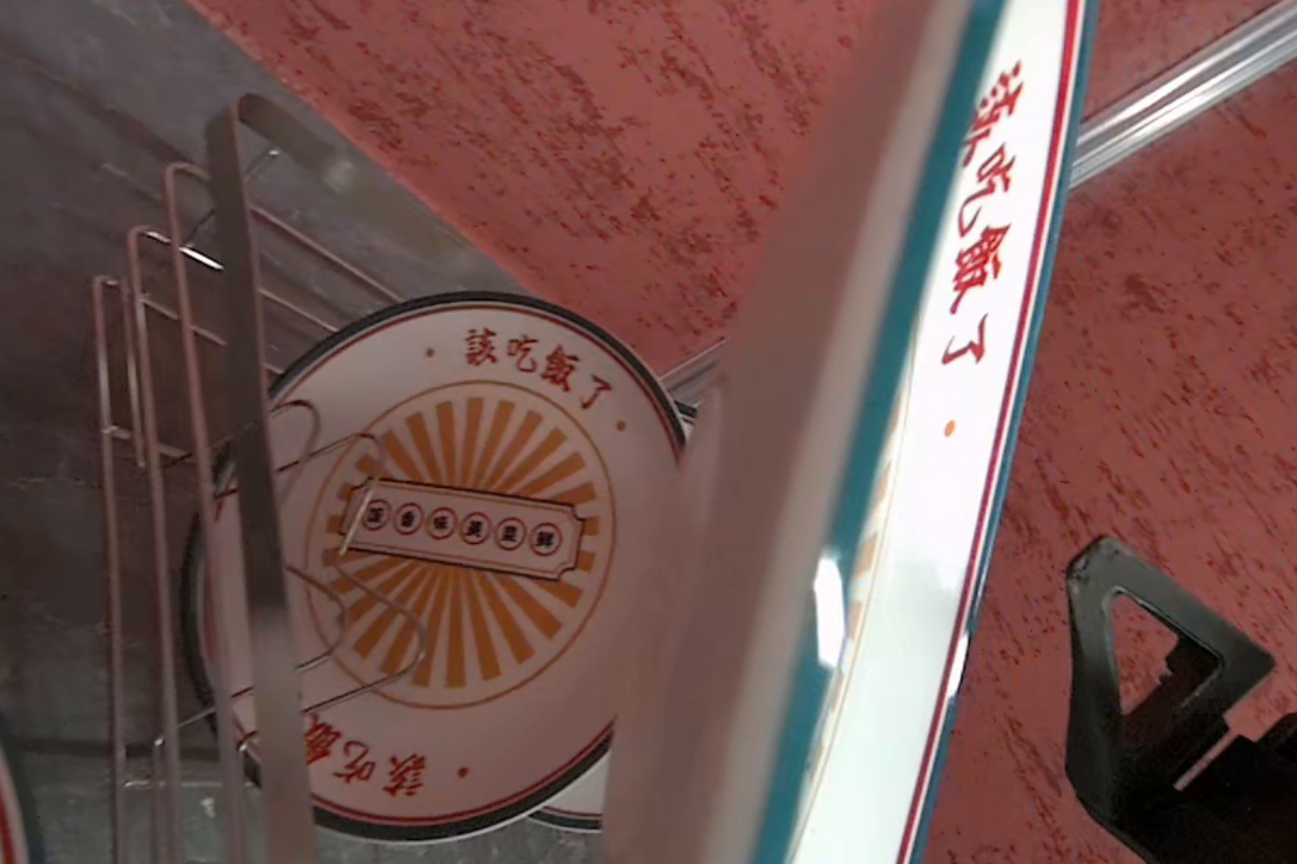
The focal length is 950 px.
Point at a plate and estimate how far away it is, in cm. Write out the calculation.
Location: (473, 429)
Edge pixels: (466, 293), (509, 818)
Size in the image = sqrt((509 - 466)^2 + (818 - 293)^2) = 527 px
Actual size ≈ 17.4 cm
Distance from the camera = focal length * actual size / size in the image = 950 * 17.4 / 527 = 31.4 cm
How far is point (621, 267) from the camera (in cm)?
86.3
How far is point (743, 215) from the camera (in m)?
0.853
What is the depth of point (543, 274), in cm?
84.4
